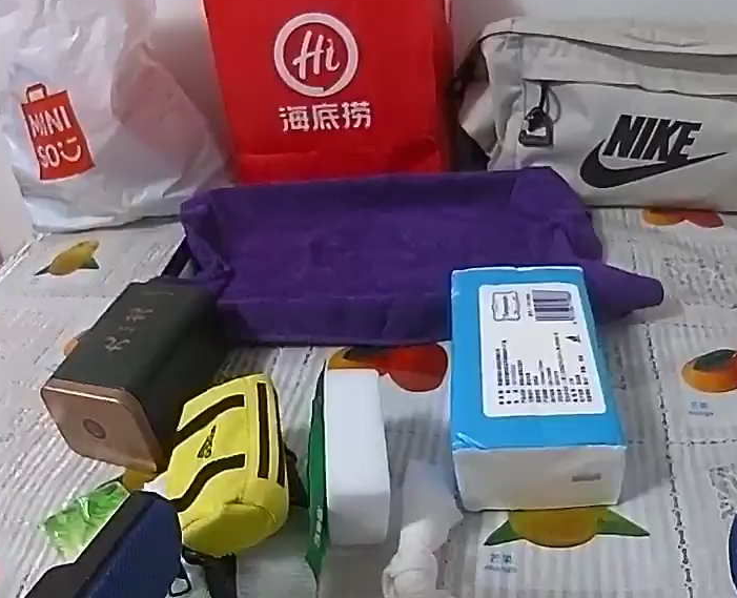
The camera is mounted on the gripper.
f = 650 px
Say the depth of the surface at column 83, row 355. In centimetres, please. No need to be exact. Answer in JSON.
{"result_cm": 40}
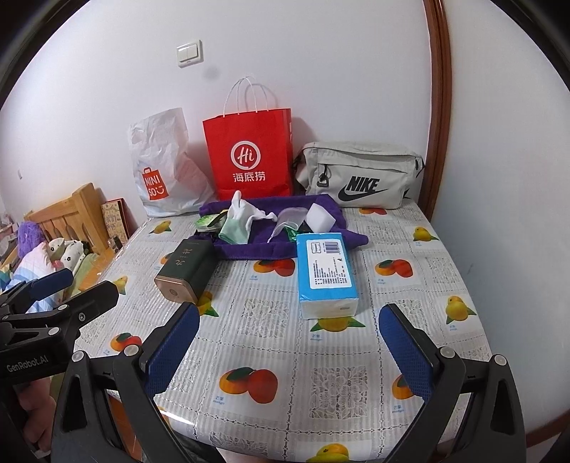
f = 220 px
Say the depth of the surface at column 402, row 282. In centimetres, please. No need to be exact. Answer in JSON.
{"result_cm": 38}
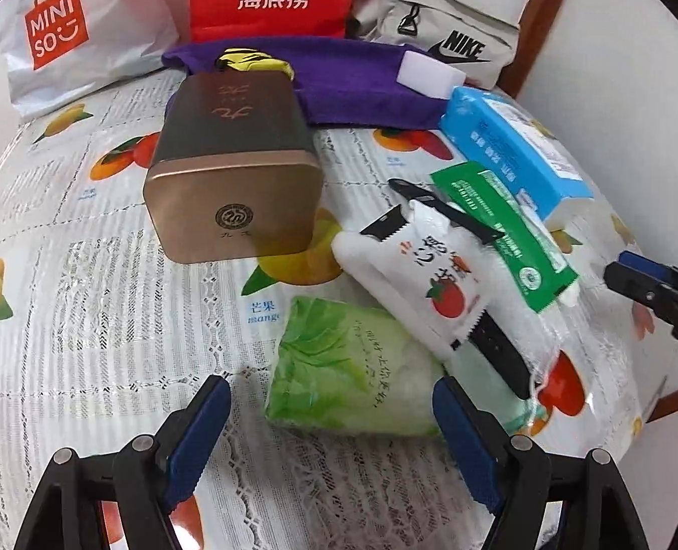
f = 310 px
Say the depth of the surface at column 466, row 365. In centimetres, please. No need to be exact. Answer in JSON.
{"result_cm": 14}
